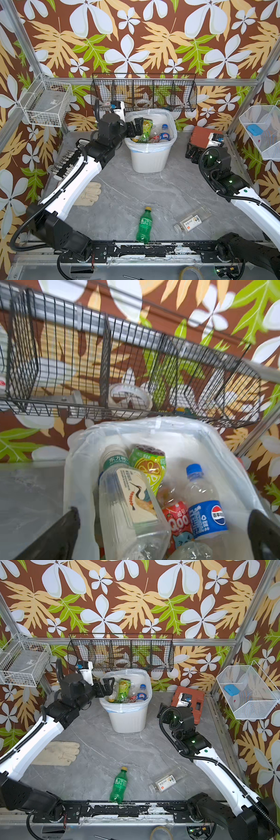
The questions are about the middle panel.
Which way, and how far, should the hand shift sideways to be centered on the blue-label bottle at pixel 208,519? right by 2.7 in
Which way, and how far, should the hand shift sideways to be centered on the crane label at pixel 139,497? left by 1.0 in
How far forward must the end effector still travel before its fingertips come level with the crane label at pixel 139,497? 2.7 in
